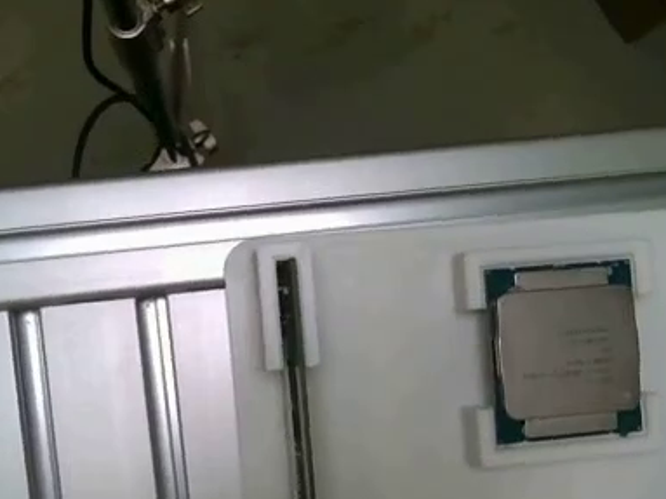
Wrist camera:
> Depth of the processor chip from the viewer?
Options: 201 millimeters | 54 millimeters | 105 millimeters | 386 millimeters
201 millimeters
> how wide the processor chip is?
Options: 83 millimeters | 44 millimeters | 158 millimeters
44 millimeters
